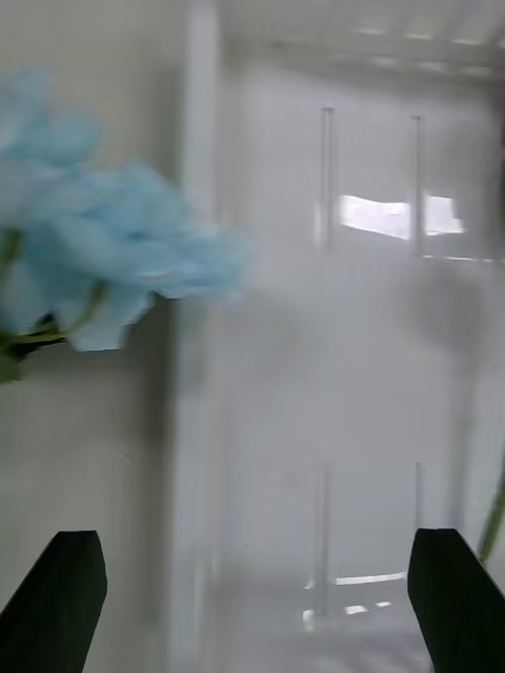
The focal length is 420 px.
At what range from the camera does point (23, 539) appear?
0.636 ft

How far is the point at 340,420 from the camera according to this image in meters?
0.210

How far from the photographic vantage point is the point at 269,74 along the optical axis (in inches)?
8.46

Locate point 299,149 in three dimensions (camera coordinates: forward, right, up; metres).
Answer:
(0.215, 0.027, 0.098)

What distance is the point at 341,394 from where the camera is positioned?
211 mm

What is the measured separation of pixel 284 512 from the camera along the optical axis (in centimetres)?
20.6

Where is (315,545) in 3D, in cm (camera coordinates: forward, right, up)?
(20.6, 3.4, -10.4)

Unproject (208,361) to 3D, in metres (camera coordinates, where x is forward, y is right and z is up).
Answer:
(0.205, -0.019, -0.012)

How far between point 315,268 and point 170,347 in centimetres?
8.3

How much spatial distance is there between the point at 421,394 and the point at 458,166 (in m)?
0.125

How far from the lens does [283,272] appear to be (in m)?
0.211

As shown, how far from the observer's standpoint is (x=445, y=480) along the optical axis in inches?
8.30

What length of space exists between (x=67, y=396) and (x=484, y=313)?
219 millimetres

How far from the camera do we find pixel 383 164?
0.718 feet

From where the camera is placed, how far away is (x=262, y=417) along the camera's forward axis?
0.679 feet

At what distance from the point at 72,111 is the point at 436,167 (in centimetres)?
19.1

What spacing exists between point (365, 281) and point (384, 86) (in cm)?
10.5

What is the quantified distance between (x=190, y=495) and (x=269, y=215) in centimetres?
14.0
